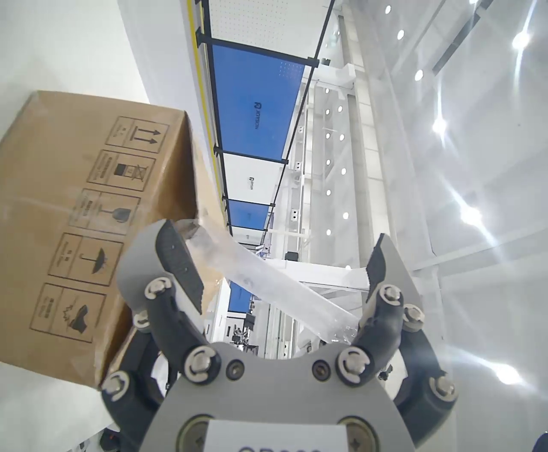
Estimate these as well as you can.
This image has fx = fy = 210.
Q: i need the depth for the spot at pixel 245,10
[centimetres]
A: 164.8 centimetres
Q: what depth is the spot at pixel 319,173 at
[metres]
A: 9.643 metres
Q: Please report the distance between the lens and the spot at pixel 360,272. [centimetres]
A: 694.8 centimetres
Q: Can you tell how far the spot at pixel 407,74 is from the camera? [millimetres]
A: 6496 millimetres
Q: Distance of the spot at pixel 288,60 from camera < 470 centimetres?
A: yes
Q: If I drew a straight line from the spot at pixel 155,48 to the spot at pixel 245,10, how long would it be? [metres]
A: 0.950 metres
